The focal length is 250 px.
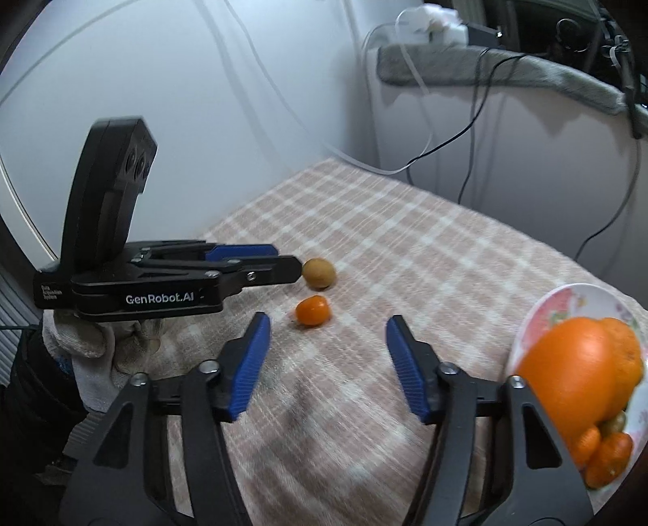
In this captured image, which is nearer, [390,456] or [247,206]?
[390,456]

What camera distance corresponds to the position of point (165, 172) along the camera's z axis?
0.907 ft

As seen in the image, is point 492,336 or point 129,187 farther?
point 492,336

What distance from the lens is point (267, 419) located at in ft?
0.486

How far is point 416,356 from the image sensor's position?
0.273 ft

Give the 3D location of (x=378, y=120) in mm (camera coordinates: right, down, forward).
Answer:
(110, -284, 460)

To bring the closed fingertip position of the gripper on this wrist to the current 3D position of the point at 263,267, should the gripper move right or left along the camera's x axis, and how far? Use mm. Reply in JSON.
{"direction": "left", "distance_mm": 40}

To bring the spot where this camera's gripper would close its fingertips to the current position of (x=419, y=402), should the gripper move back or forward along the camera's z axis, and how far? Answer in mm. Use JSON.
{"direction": "back", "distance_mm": 63}

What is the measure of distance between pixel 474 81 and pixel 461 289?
0.313 meters

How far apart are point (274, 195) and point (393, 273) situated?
231mm

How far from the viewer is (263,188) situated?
1.288ft

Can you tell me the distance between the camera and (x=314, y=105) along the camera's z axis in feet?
1.247

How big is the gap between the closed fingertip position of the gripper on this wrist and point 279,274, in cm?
4.9

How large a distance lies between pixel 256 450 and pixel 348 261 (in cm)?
18.8

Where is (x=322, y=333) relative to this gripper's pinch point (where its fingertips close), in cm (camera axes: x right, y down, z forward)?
(-0.4, 2.6, 6.7)

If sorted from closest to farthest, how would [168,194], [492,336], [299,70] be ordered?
[492,336] < [168,194] < [299,70]

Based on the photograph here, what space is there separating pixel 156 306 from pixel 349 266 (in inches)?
7.06

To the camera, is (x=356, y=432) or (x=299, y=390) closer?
(x=356, y=432)

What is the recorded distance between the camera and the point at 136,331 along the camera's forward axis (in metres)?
0.123

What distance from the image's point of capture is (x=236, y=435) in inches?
5.52

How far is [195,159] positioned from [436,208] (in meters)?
0.325

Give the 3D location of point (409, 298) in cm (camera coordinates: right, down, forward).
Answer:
(7.0, 3.6, 20.0)

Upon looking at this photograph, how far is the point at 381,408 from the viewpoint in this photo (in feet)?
0.467

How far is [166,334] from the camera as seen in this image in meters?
0.218

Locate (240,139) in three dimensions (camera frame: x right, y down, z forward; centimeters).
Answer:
(-12.8, -17.4, 32.9)

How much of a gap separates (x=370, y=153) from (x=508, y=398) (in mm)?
546

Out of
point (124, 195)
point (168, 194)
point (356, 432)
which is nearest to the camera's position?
point (124, 195)
